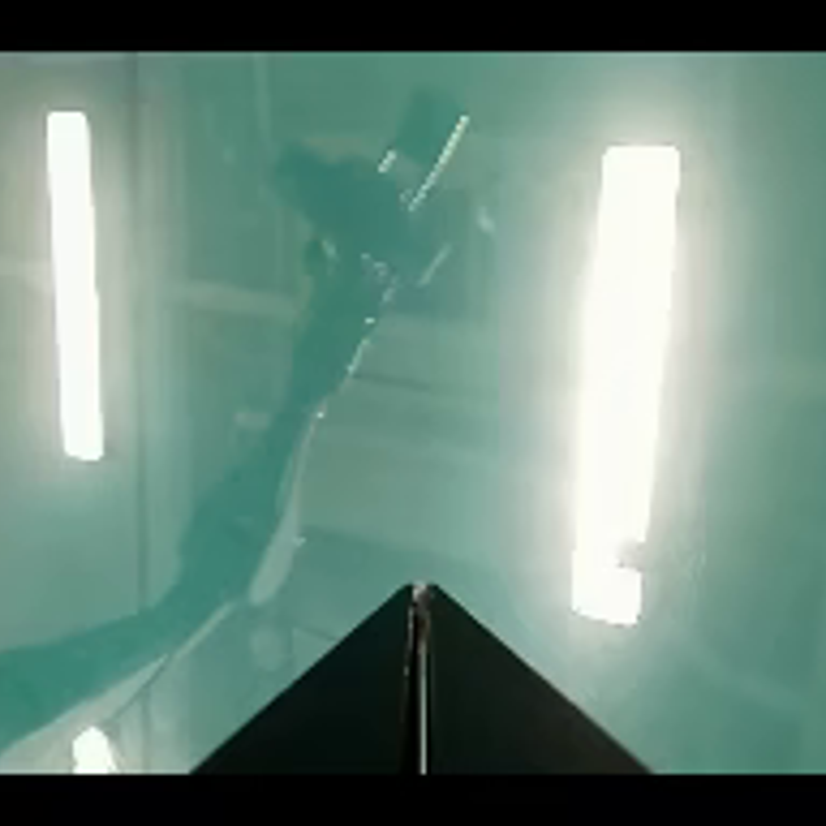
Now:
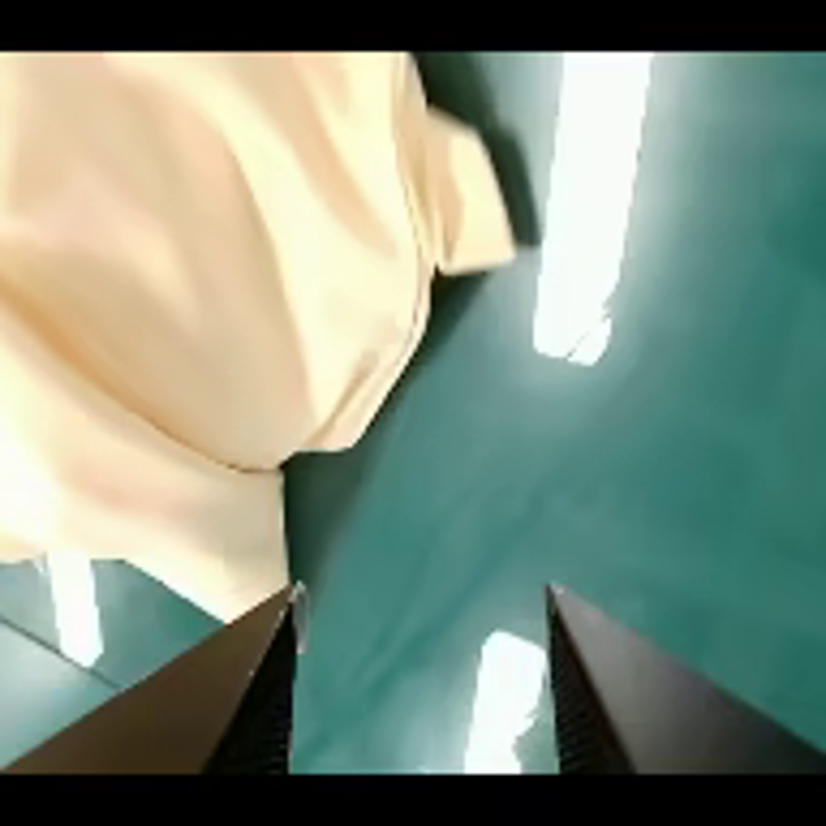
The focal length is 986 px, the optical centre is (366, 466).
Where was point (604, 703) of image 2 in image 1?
on the gripper
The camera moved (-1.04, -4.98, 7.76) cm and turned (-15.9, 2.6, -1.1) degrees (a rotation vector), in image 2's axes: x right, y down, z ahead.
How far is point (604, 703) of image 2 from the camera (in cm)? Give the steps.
In image 1: it moves with the camera, so can't triangulate
Depth by eye ≈ 13.3 cm
